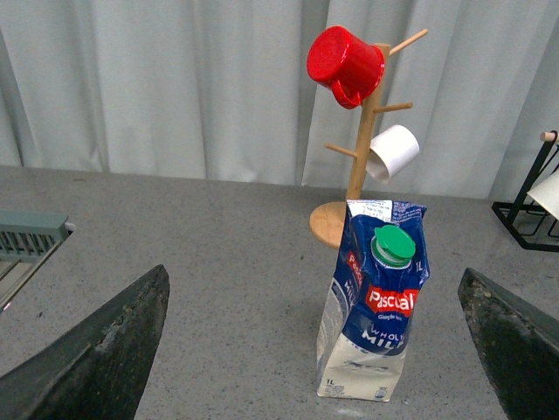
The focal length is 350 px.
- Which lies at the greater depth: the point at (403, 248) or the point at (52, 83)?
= point at (52, 83)
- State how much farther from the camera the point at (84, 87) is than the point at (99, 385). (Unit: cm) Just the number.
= 57.3
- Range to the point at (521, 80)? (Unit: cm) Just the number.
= 58.5
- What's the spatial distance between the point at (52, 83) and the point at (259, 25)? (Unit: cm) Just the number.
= 38.9
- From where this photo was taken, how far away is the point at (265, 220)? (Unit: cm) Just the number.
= 60.3
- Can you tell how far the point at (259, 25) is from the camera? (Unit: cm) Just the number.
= 55.6
